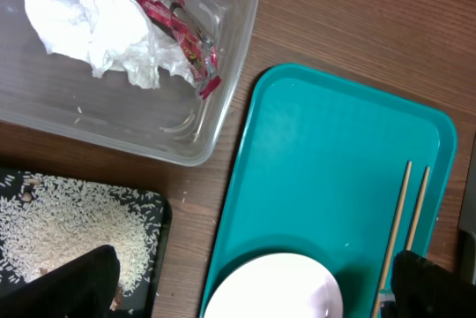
Does the teal plastic tray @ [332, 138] appear on the left or right relative to the tool tip?
Right.
What forward distance along the gripper's axis separates the fingertips from the teal plastic tray?
Approximately 27.9 cm.
